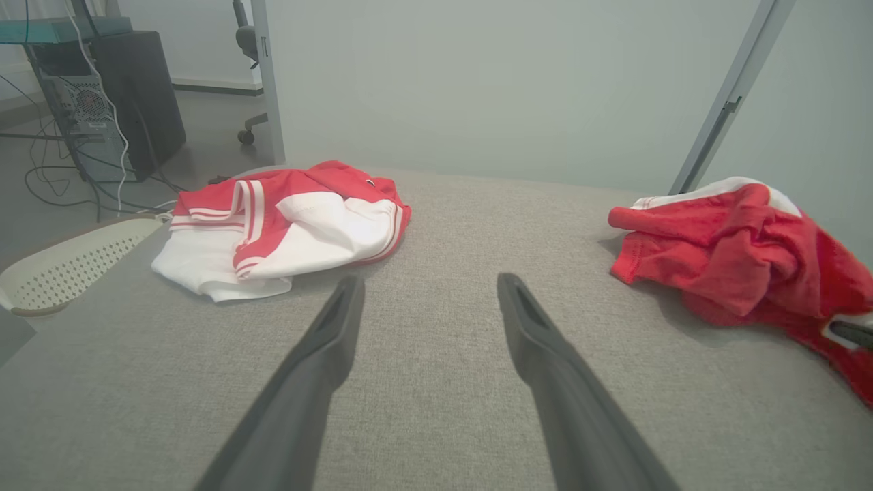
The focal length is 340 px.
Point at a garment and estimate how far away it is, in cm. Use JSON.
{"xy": [736, 251], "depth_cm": 23.6}
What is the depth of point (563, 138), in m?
0.75
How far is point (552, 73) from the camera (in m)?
0.68
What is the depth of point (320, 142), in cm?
76.1
